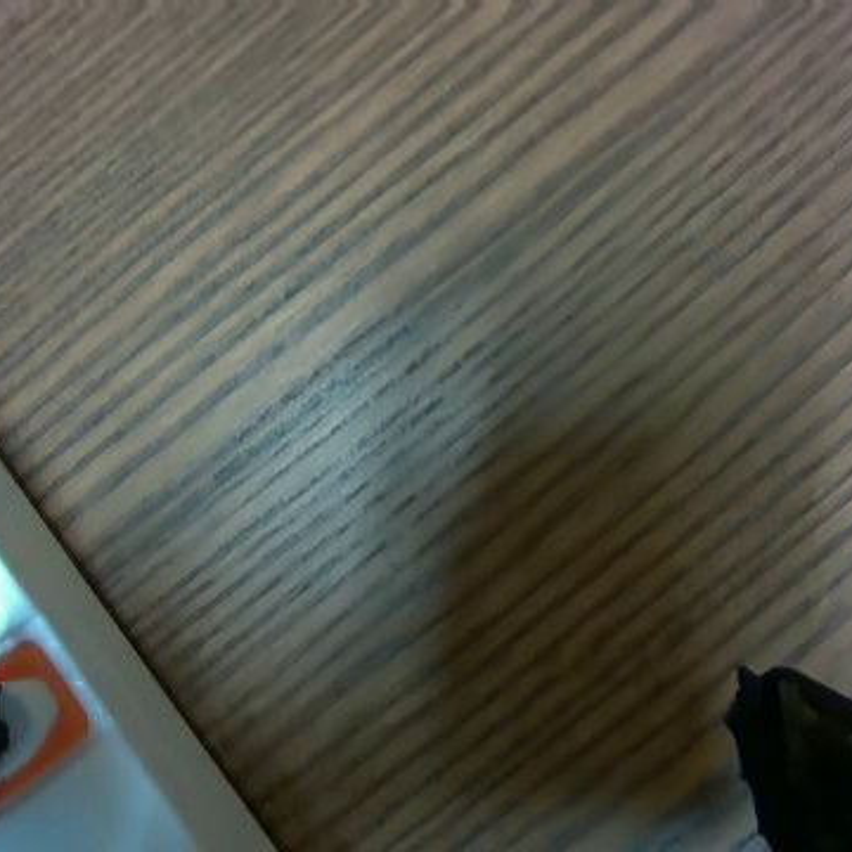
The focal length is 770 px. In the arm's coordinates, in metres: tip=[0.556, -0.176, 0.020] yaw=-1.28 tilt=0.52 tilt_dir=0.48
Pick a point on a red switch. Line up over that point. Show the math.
Red switch: at (36, 708)
Spot straight below the gripper: (396, 657)
Gap right in the picture ≈ -0.047 m
Gap up in the picture ≈ -0.003 m
Picture right, in the arm's axes = (cos(yaw), sin(yaw)) = (cos(-1.28), sin(-1.28)) = (0.287, -0.958)
Picture up, in the arm's axes = (-sin(yaw), cos(yaw)) = (0.958, 0.287)
Move = gap right × picture right + gap up × picture up = -0.047 × (0.287, -0.958) + (-0.003) × (0.958, 0.287) = (-0.016, 0.044) m
Target = tip + move = (0.556, -0.176) + (-0.016, 0.044) = (0.540, -0.132) m
Distance to move = √((-0.016)² + 0.044²) = 0.047 m
Lined up to begin with (within 0.02 m)? 0.047 ≥ 0.02, so no
